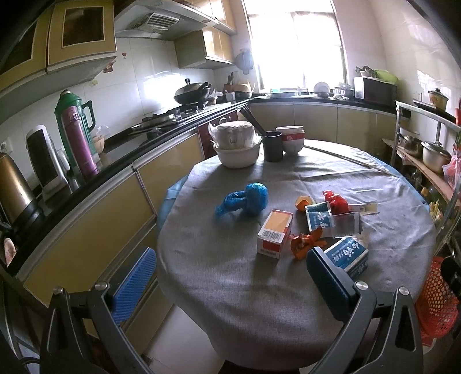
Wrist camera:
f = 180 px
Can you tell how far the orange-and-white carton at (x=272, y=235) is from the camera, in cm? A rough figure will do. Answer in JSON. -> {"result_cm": 30}
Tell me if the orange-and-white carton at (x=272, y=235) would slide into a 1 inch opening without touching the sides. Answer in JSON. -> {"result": false}
